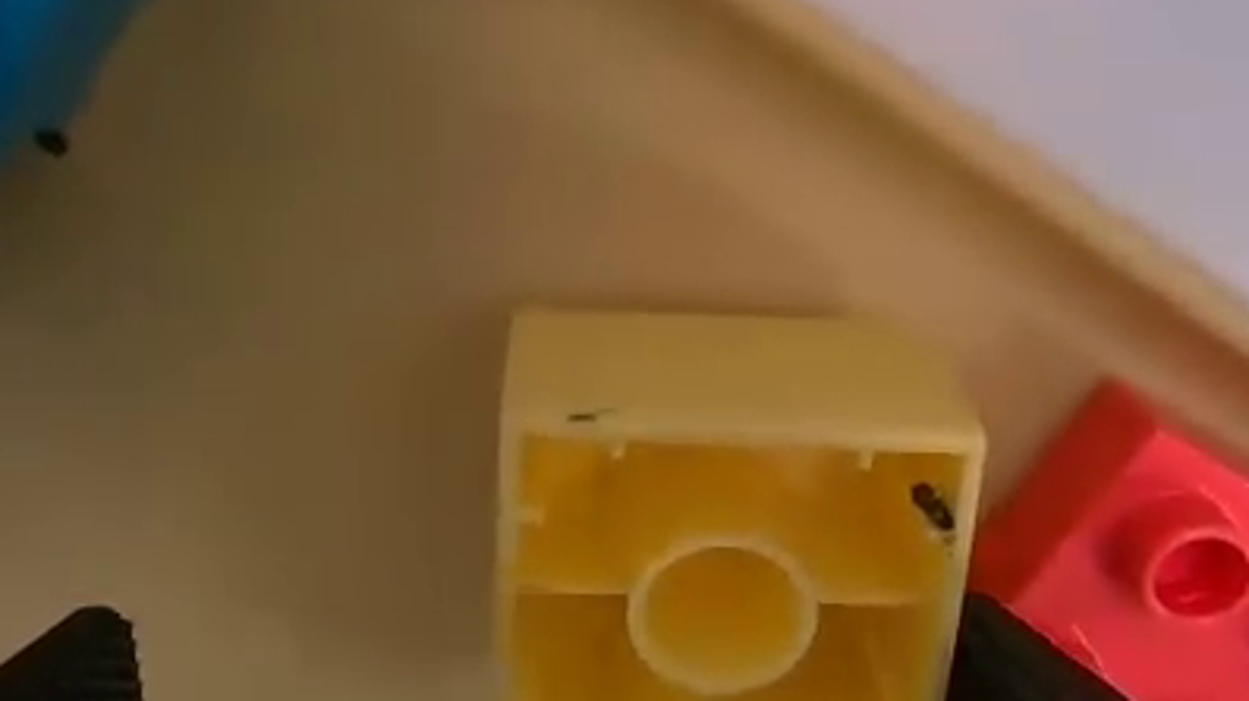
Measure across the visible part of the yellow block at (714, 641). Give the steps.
Physical span ~ 3.1 cm
Endpoints: (502, 636), (949, 648)
Span in pixels = sqrt((949 - 502)**2 + (648 - 636)**2) = 447 px
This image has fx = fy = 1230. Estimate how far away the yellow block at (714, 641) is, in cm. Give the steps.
Depth = focal length * physical span / span in pixels = 1230 * 3.1 / 447 = 8.5 cm
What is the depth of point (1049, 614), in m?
0.103
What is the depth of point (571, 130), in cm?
10.0
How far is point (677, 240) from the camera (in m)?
0.103
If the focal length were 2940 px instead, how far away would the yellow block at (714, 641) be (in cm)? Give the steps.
Depth = focal length * physical span / span in pixels = 2940 * 3.1 / 447 = 20.4 cm
